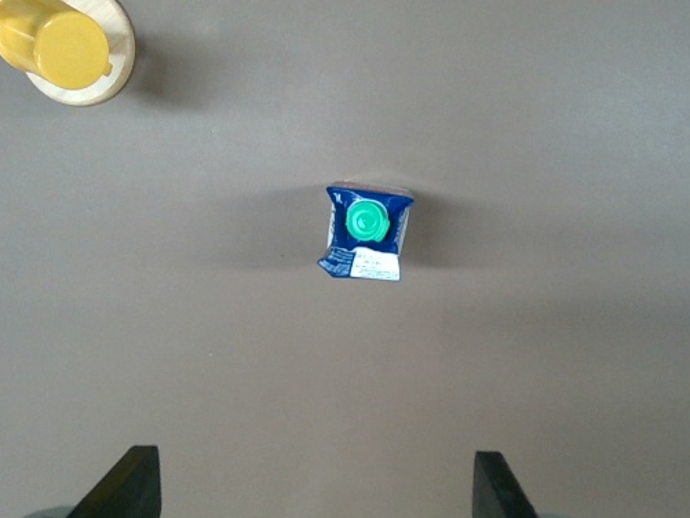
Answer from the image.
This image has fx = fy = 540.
What's the camera depth reading for the spot at <586, 205> (m)? Leave out the unit.
0.597
Please report the distance between the lens and the spot at <608, 460>. Give it in m. Leave out the unit.
0.641
how far apart the spot at <568, 143> and the spot at <608, 460>
Give it in m. Leave out the unit.
0.387
How far is the spot at <94, 309> located from the spot at <586, 205> (m)? Leave out the unit.
0.596
